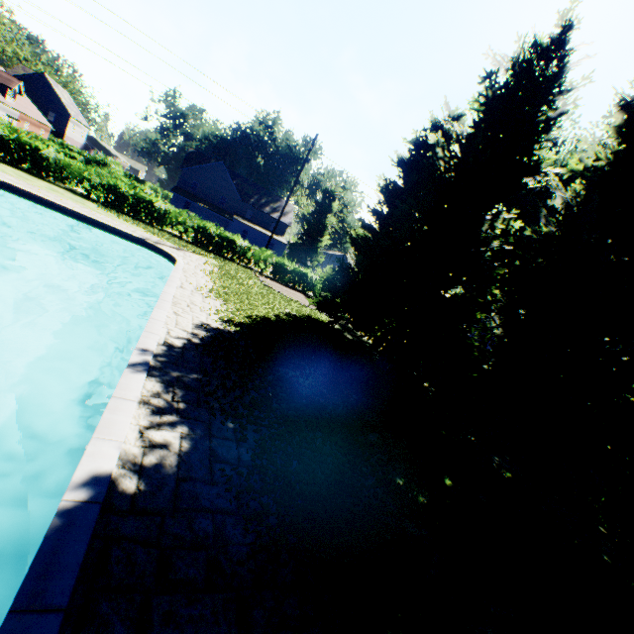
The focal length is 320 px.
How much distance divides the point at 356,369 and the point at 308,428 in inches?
226

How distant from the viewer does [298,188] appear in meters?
69.7

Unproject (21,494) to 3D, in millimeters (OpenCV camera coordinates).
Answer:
(-4471, 2689, 4793)

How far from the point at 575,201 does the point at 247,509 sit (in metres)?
8.96

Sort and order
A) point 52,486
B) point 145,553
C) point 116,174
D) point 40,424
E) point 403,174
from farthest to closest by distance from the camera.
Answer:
point 116,174 → point 403,174 → point 40,424 → point 52,486 → point 145,553

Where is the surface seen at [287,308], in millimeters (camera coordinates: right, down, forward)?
(-1515, -437, 16438)

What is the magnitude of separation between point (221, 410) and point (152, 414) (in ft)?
3.54

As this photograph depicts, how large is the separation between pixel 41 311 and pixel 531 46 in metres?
18.8

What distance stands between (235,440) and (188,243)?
67.0 ft

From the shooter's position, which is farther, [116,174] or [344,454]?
[116,174]

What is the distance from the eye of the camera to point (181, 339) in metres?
6.97

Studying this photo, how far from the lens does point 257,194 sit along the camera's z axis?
60.5 m

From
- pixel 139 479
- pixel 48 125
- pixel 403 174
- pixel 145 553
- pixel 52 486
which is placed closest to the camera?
pixel 145 553

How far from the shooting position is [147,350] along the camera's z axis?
18.8ft

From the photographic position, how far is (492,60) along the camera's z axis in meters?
12.3

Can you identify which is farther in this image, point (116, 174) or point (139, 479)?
point (116, 174)

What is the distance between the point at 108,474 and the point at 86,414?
4.97 metres

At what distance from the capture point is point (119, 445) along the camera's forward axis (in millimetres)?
3506

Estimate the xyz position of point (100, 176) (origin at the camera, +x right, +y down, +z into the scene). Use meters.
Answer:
(-14.19, -9.19, 20.78)

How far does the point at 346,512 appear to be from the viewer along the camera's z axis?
4156mm

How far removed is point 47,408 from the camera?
262 inches

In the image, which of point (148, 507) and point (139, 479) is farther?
point (139, 479)

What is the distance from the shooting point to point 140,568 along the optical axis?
254 cm
